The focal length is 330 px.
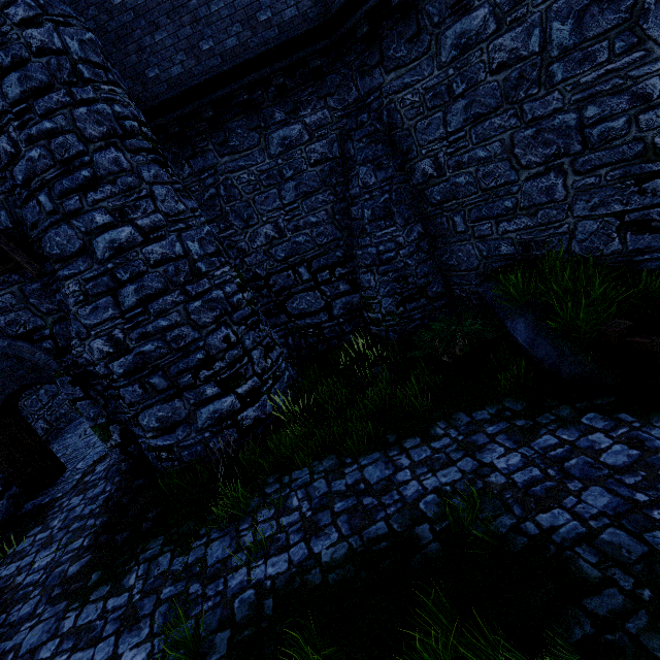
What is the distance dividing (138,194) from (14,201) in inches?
99.7

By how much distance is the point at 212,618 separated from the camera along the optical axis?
4270 millimetres

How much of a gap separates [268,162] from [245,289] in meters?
3.73

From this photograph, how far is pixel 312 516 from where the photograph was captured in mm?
5164

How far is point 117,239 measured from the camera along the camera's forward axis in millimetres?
6543

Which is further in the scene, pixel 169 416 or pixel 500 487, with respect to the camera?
pixel 169 416

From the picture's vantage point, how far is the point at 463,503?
13.6 ft

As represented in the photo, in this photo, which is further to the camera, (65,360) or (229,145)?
(229,145)

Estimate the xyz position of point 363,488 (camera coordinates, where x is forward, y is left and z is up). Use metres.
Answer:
(5.30, -0.54, -2.54)

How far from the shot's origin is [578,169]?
20.9 ft

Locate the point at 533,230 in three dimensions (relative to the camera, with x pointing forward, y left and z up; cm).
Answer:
(738, -455, 223)

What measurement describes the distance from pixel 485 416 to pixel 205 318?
19.6ft

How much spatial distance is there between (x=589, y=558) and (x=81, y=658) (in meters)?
6.29

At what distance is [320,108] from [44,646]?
1172cm

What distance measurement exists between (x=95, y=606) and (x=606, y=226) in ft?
36.2

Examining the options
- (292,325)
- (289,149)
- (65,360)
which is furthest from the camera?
(292,325)

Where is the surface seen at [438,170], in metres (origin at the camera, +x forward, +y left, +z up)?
(8.14, -2.68, 3.93)

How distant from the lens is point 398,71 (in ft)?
25.1

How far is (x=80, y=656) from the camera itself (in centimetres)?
438

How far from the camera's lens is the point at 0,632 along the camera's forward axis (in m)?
5.27

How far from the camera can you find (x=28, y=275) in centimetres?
717

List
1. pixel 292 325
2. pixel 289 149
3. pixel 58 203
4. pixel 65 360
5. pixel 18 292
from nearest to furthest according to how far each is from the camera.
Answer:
pixel 58 203
pixel 18 292
pixel 65 360
pixel 289 149
pixel 292 325

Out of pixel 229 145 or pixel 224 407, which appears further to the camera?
pixel 229 145
